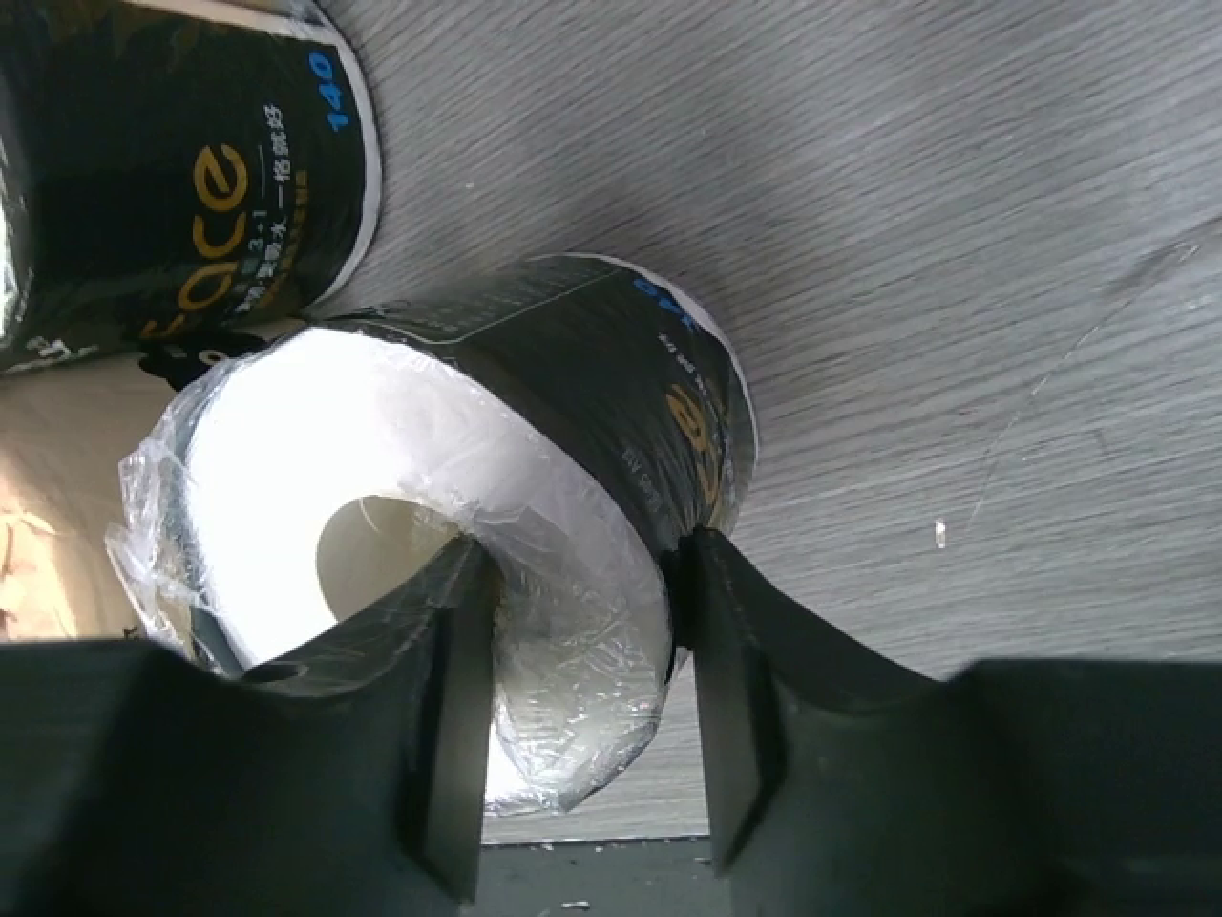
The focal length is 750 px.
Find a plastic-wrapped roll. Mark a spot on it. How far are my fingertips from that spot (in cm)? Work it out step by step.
Where the fingertips would meet: pixel (599, 548), depth ≈ 14.9 cm
Plastic-wrapped roll: pixel (548, 405), depth ≈ 11.6 cm
Forward = object depth - fingertip depth = 11.6 - 14.9 = -3.3 cm
Right of the fingertips ≈ -0.7 cm
Down from the fingertips ≈ -2.6 cm
Distance = √(forward² + right² + down²) = √((-3.3)² + (-0.7)² + (-2.6)²) = 4.3 cm
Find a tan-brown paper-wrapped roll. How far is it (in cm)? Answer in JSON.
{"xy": [73, 419], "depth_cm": 16.6}
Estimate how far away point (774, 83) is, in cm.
17.7
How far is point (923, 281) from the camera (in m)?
0.180
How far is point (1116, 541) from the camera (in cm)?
18.4
